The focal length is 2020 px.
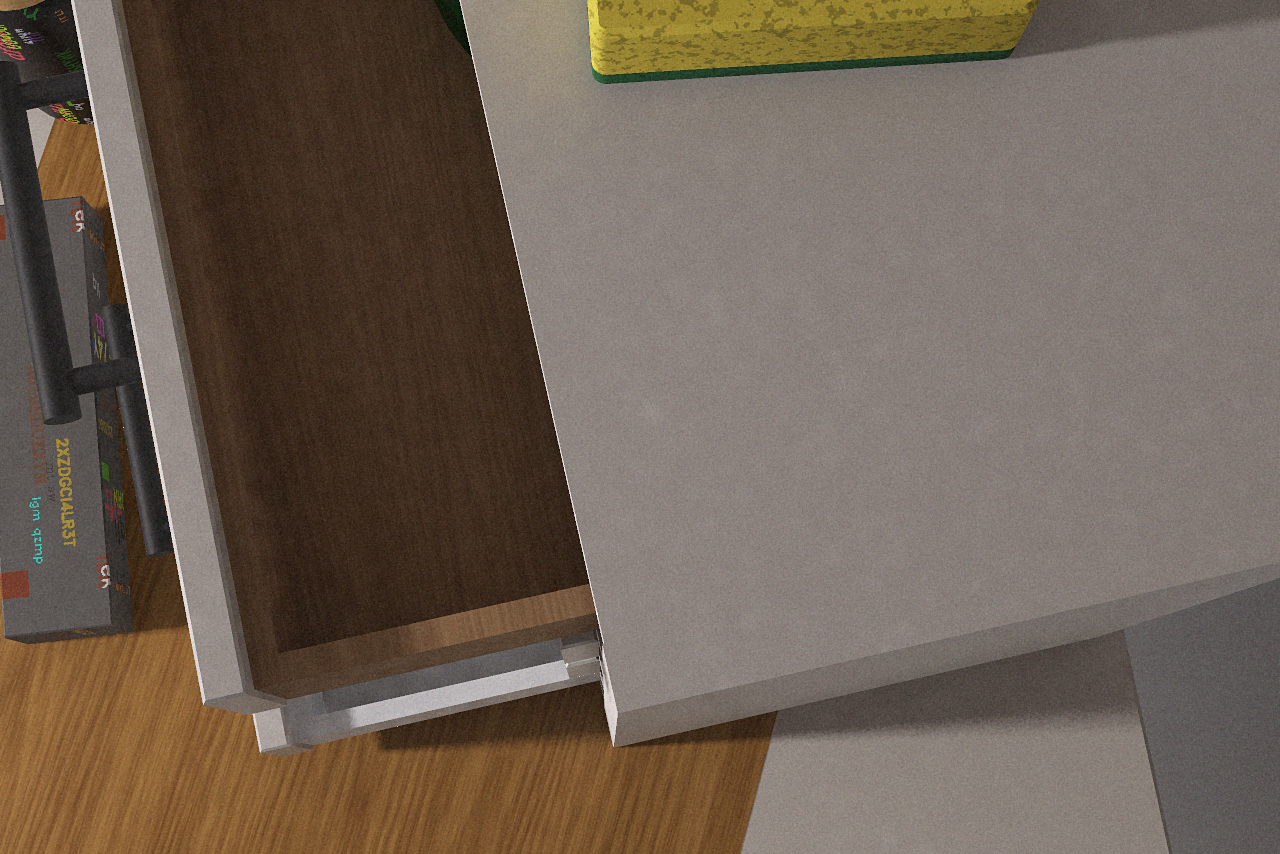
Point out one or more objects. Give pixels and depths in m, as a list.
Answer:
- box [63, 463]: 0.859 m

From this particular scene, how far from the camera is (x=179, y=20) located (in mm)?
630

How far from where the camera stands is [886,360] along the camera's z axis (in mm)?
527

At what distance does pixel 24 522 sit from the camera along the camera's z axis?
855mm

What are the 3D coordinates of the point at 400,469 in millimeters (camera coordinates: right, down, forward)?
(-72, 13, 607)

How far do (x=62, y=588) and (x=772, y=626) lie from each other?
435mm

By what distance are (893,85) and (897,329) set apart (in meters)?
0.07

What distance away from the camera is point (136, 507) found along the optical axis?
89.4 centimetres

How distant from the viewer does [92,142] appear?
0.92 meters

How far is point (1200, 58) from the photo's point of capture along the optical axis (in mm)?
544

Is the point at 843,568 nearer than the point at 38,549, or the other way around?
the point at 843,568

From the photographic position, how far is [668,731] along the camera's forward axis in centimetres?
81.1

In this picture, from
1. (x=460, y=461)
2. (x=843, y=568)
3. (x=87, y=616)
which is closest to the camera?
(x=843, y=568)

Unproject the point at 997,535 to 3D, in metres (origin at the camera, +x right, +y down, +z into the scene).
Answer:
(0.092, 0.028, 0.520)

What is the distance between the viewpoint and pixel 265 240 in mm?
619

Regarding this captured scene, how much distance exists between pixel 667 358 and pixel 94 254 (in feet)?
1.46

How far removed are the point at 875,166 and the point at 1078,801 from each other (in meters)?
0.43

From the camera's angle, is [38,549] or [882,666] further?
[38,549]
